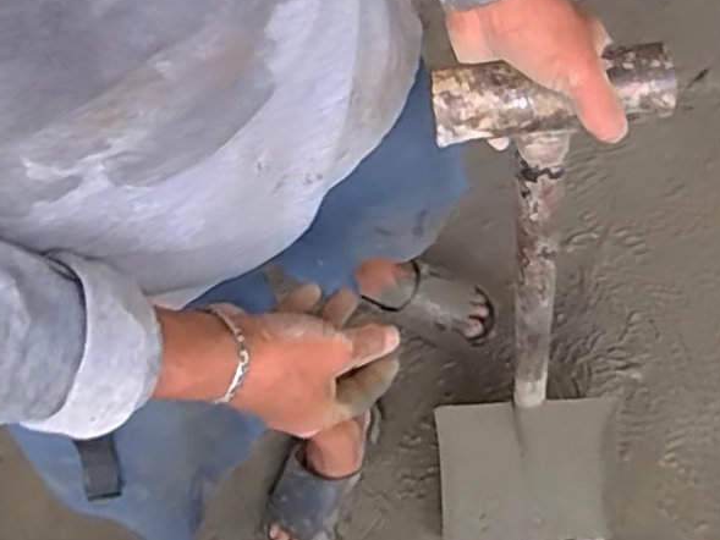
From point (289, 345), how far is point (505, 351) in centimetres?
81.8

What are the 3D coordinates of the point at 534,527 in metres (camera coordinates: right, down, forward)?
(0.245, 0.355, 1.120)

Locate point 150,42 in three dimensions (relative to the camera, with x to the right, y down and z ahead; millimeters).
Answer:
(-80, -89, 318)

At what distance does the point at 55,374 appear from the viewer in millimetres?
392

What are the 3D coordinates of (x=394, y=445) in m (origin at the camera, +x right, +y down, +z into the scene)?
(0.055, 0.256, 1.209)

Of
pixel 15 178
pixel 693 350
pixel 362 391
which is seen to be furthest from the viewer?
pixel 693 350

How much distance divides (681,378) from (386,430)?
45.9 centimetres

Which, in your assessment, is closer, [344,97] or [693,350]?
[344,97]

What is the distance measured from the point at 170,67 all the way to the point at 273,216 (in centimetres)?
18.3

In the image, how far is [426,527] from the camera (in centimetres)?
117.2

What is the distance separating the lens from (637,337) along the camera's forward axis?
1237 millimetres

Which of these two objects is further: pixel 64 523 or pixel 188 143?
pixel 64 523

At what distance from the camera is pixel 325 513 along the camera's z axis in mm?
1143

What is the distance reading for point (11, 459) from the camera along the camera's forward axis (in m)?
1.311

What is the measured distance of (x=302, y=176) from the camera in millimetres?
522

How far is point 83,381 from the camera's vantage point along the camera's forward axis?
1.288 ft

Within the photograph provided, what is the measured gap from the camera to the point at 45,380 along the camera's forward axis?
0.389m

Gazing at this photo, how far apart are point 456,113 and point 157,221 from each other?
0.181 metres

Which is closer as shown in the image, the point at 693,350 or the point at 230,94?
the point at 230,94

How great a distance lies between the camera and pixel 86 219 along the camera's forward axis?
0.429 meters

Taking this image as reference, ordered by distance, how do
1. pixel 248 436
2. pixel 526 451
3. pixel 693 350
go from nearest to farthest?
pixel 248 436, pixel 526 451, pixel 693 350

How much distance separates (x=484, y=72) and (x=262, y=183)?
151 mm
